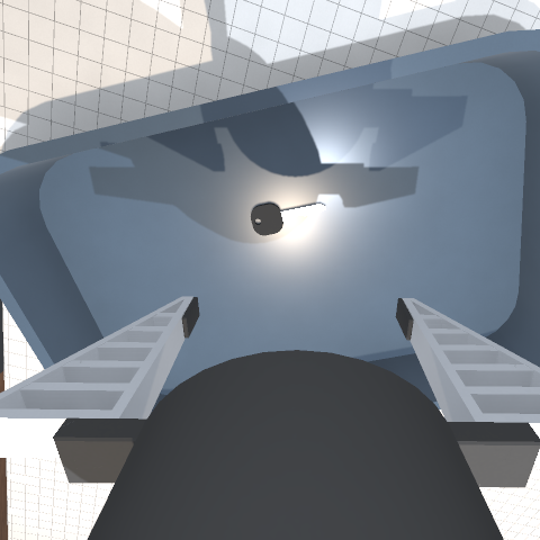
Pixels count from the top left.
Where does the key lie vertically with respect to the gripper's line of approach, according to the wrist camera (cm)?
Up 0.6 centimetres.
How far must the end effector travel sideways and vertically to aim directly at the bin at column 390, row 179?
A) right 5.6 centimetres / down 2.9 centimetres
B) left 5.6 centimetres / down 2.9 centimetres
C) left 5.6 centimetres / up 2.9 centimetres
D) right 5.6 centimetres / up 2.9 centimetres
D)
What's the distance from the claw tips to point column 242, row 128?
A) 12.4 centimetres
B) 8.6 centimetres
A)
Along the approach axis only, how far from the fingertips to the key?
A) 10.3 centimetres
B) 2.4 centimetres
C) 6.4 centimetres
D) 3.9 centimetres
A)
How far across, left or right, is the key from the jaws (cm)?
Left 1.2 centimetres.
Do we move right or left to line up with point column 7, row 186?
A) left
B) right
A)
